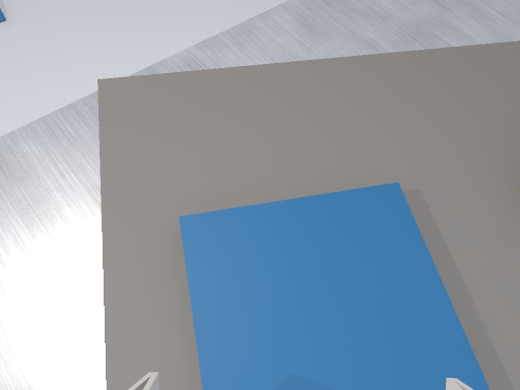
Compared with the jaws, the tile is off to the right.
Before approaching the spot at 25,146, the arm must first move 4.9 inches left and 2.6 inches up.
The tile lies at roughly 6.3 inches from the camera.
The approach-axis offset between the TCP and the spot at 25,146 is 3.5 inches.
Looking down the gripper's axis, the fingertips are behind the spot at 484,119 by 4.9 inches.
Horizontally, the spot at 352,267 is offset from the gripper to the right.
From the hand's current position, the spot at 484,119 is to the right.
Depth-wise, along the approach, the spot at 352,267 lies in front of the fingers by 2.2 inches.
